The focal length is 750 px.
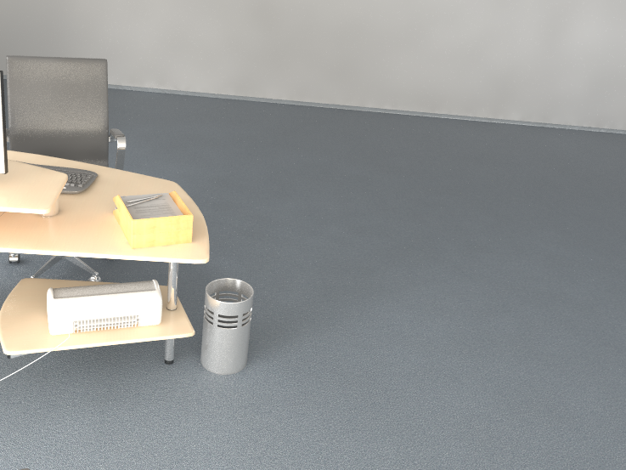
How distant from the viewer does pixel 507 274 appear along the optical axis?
4507mm

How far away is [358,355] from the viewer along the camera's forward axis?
3.58 m

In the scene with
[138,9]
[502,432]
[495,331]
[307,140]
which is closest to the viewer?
[502,432]

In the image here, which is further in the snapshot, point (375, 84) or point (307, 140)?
point (375, 84)

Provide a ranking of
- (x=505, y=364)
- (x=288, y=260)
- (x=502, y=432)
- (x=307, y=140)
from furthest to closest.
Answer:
1. (x=307, y=140)
2. (x=288, y=260)
3. (x=505, y=364)
4. (x=502, y=432)

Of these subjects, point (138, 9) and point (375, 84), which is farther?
point (375, 84)

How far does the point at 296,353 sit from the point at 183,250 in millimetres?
994

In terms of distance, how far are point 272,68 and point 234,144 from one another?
1.37 m

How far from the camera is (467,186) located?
5751 millimetres

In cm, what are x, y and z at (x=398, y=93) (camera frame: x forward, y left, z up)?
(725, -83, 137)

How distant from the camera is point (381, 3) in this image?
6.85 metres

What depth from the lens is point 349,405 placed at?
3.24 meters

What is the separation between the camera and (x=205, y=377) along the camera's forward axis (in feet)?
10.8

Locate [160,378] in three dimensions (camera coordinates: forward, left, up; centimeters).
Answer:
(326, 65, -61)

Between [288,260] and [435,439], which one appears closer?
[435,439]

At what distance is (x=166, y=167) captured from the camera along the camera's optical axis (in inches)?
212

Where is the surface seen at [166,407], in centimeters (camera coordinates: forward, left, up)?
(310, 59, -70)

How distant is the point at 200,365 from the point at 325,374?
0.56 metres

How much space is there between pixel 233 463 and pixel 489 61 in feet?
17.7

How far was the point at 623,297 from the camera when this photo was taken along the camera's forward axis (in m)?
4.42

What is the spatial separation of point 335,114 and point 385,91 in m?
0.57

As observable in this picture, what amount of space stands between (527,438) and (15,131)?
2.80 meters

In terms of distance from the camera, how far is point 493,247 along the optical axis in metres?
4.83
